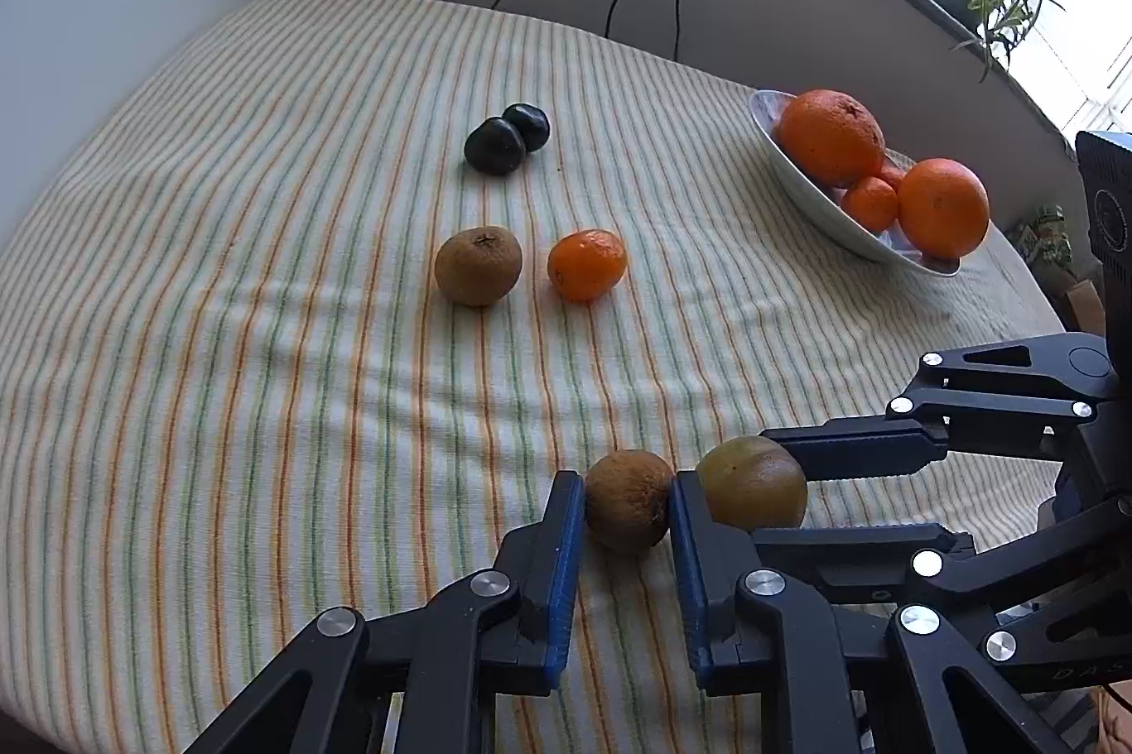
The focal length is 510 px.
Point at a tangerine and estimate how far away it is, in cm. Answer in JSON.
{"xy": [588, 266], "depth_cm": 16.6}
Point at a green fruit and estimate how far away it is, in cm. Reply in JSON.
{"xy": [753, 481], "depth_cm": 12.6}
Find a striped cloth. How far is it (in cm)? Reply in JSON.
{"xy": [306, 386], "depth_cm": 12.0}
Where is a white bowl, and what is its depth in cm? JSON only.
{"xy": [803, 195], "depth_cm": 26.4}
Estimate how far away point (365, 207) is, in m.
0.165
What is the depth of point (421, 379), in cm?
13.6
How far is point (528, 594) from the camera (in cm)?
7.7
